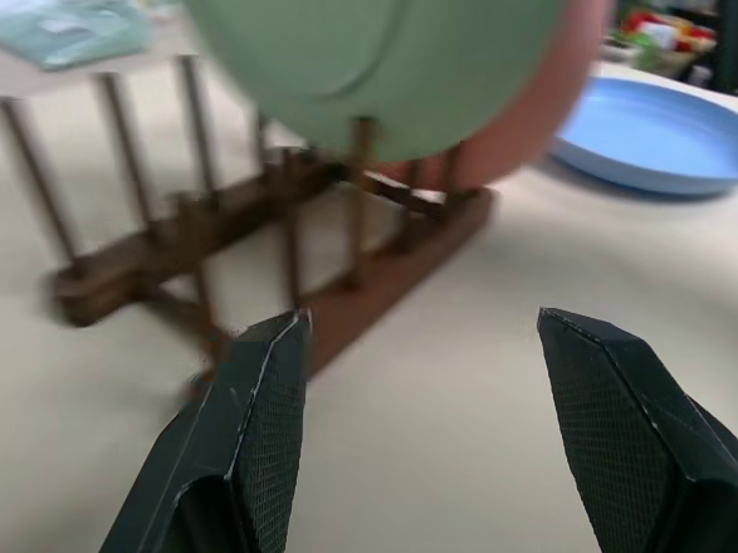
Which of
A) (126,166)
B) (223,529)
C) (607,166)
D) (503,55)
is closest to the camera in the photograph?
(223,529)

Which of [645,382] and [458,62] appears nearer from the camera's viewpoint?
[645,382]

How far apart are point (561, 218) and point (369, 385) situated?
18.5 cm

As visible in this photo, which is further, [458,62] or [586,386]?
[458,62]

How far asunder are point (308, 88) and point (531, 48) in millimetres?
83

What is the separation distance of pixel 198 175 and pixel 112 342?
146 millimetres

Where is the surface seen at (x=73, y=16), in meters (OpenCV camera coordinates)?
(-0.316, -0.278, 0.538)

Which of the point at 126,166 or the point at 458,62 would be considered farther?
the point at 126,166

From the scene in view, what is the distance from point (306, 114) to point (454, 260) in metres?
0.116

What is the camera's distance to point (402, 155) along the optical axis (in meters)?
0.194

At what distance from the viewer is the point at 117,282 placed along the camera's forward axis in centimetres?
23.4

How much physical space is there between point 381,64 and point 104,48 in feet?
1.518

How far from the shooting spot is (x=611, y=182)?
35.7 centimetres

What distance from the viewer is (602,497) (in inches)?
2.99

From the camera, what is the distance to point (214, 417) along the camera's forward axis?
66 millimetres

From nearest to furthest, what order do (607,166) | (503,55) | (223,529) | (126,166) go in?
(223,529), (503,55), (126,166), (607,166)

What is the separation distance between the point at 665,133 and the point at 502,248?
264 mm

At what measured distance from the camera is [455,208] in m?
0.274

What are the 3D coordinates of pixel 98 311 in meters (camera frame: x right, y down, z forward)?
(-0.123, 0.016, 0.228)

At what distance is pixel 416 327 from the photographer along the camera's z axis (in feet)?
0.763

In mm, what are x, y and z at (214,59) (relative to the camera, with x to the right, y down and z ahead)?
(-69, -97, 224)

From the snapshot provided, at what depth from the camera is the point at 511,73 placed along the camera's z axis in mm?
156

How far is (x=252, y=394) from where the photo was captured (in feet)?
0.224
